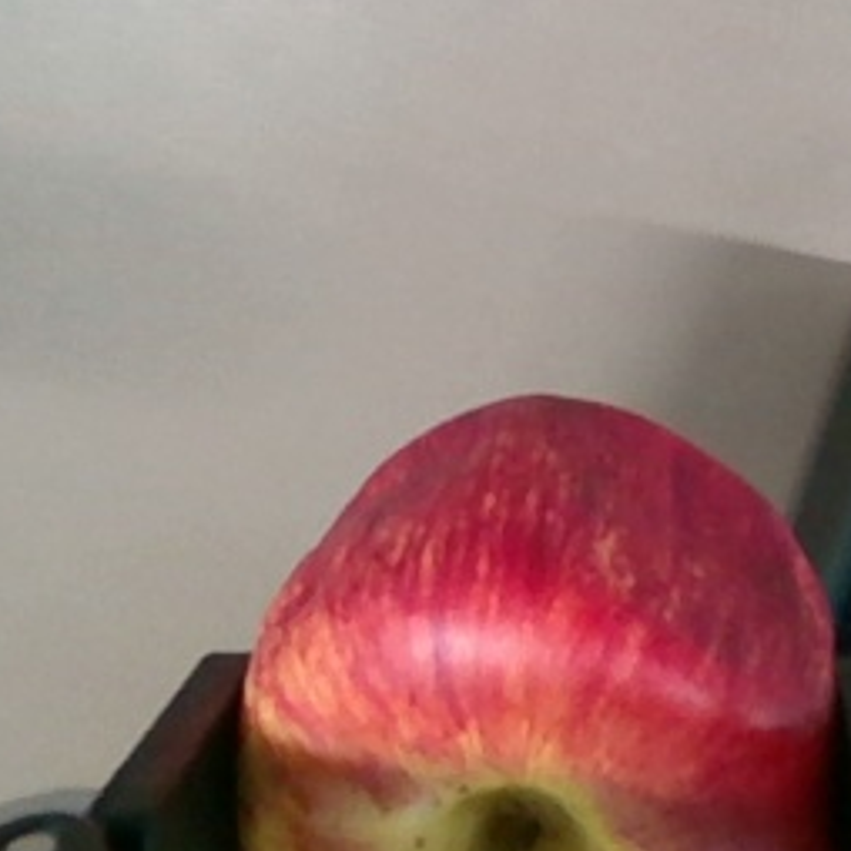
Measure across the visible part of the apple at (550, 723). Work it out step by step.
Real size: about 6.2 cm
Opposite edges: (242, 723), (832, 723)
Size in the image = 832 - 242 = 590 px
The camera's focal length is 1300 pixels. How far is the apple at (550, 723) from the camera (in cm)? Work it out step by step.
Depth = focal length * real size / size in the image = 1300 * 6.2 / 590 = 13.7 cm
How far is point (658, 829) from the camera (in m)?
0.128
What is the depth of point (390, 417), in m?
0.434
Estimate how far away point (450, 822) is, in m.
0.132
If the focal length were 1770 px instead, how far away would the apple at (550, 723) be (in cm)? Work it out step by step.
Depth = focal length * real size / size in the image = 1770 * 6.2 / 590 = 18.6 cm
